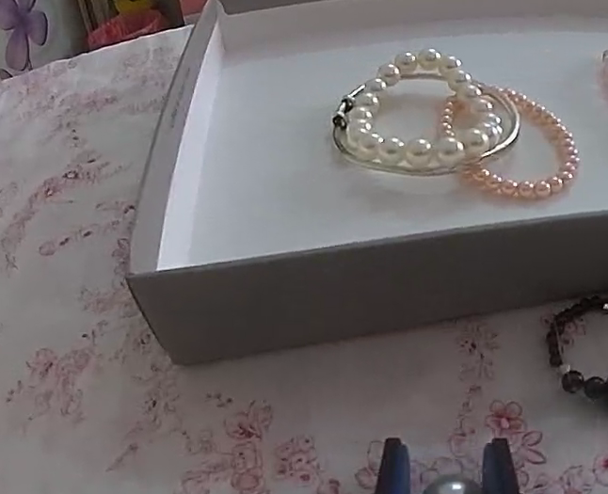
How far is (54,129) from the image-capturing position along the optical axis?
0.914 ft

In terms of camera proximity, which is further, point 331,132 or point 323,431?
point 331,132

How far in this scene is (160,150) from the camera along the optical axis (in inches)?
6.99

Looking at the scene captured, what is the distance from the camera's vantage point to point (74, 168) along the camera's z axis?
243mm

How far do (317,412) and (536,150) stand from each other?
0.409 feet

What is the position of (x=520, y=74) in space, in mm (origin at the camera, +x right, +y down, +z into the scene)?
(93, -80, 239)

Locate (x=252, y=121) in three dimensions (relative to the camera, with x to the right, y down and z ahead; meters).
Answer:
(-0.023, -0.052, 0.238)

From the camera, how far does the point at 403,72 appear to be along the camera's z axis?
231 mm

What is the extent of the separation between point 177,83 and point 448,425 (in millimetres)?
155

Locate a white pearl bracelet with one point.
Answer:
(416, 112)

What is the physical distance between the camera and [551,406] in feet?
0.413

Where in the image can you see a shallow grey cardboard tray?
(449,300)

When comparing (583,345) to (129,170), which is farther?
(129,170)

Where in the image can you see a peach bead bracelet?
(524,150)

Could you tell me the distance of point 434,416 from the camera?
0.428 feet

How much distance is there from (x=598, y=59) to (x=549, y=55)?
2.5cm

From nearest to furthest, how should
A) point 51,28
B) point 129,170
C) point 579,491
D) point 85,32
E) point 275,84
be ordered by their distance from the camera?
point 579,491 < point 129,170 < point 275,84 < point 51,28 < point 85,32

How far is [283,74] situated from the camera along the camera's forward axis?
10.45 inches

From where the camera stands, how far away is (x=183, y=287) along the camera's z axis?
13.2 cm

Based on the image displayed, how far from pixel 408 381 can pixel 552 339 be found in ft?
0.129
